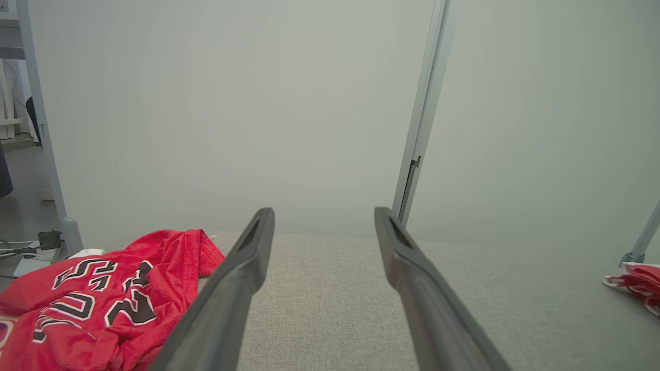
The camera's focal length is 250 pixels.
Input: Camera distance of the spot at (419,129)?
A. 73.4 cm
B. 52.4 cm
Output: A
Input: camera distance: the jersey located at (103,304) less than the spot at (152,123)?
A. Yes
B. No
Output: A
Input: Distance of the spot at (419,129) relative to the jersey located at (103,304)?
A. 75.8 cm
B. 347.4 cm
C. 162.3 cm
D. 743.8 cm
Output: A
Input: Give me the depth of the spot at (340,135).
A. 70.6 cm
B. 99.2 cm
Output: A
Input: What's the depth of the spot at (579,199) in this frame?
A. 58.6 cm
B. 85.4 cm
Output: B
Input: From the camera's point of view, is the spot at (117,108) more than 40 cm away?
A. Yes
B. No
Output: A
